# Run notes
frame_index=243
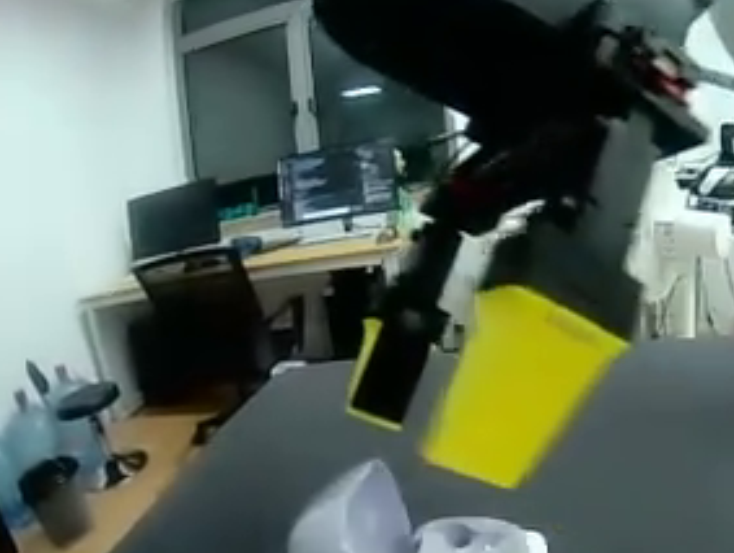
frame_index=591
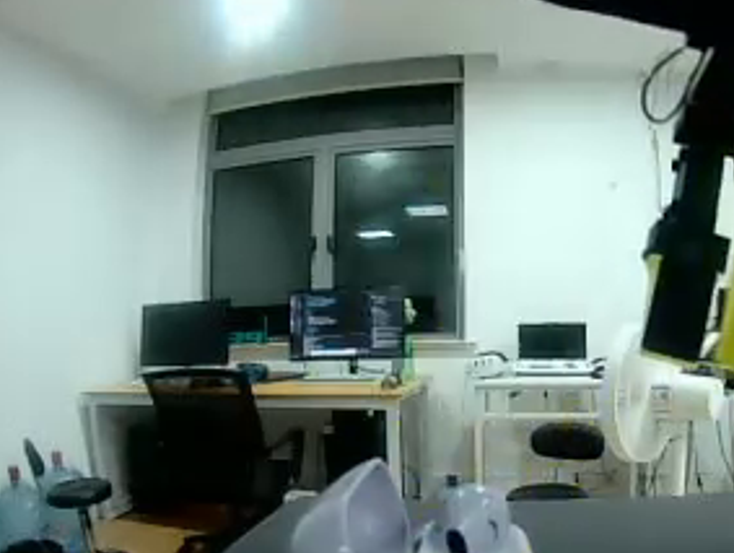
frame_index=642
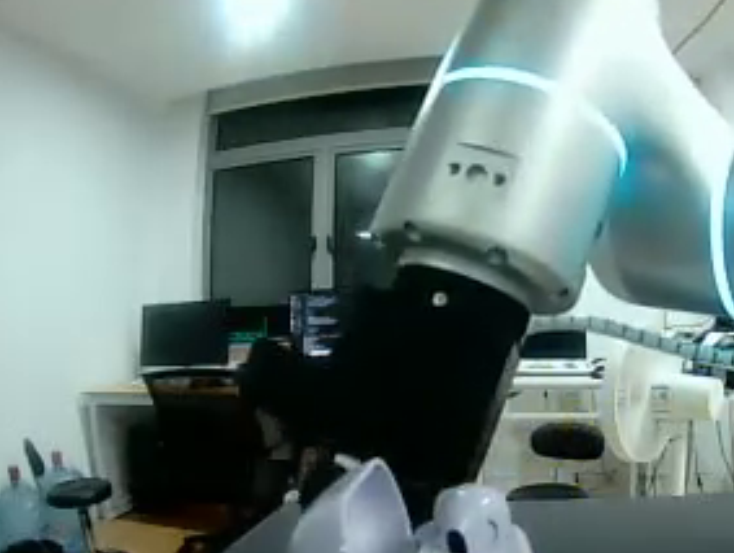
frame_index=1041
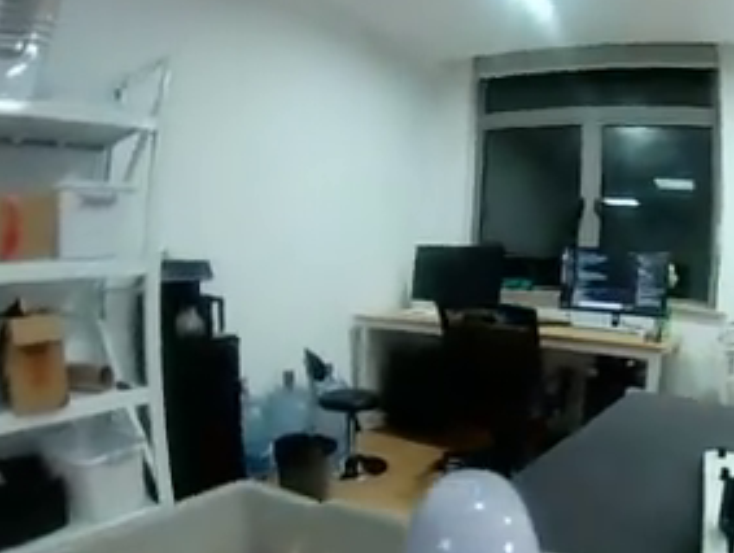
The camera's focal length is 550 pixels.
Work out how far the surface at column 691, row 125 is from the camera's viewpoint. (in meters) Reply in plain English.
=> The photo places the surface at column 691, row 125 at a depth of 2.83m.
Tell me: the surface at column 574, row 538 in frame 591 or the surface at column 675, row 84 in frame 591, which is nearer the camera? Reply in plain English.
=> Out of the surface at column 574, row 538 in frame 591 and the surface at column 675, row 84 in frame 591, closest to the camera is the surface at column 574, row 538 in frame 591.
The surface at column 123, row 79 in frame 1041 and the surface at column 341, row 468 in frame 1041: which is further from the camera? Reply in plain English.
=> Between the surface at column 123, row 79 in frame 1041 and the surface at column 341, row 468 in frame 1041, the object deeper in the scene is the surface at column 341, row 468 in frame 1041.
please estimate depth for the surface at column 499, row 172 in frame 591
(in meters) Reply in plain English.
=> From where the picture was taken, the surface at column 499, row 172 in frame 591 is about 2.91m away.
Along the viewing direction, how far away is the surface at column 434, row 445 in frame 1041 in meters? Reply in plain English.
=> The surface at column 434, row 445 in frame 1041 sits 2.91m from the camera.
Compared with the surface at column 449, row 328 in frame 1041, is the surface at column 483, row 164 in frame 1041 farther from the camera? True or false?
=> true
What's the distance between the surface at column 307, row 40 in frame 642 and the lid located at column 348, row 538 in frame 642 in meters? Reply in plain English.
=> The 3D distance between the surface at column 307, row 40 in frame 642 and the lid located at column 348, row 538 in frame 642 comes to 3.05m.
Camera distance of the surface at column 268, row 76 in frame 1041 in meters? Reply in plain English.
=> The distance from the camera to the surface at column 268, row 76 in frame 1041 is 2.60m.
